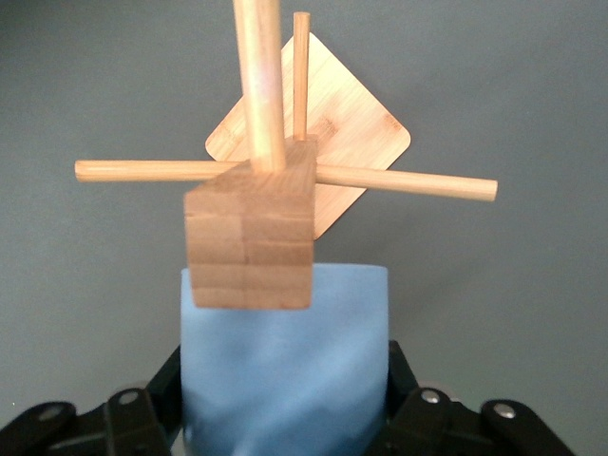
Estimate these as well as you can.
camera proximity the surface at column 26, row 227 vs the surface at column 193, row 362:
the surface at column 193, row 362
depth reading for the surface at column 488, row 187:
0.156 m
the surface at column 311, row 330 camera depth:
0.107 m
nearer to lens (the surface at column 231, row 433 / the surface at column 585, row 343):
the surface at column 231, row 433
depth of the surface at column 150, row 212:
0.420 m
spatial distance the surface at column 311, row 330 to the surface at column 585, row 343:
0.506 m
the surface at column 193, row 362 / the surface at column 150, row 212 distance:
0.347 m
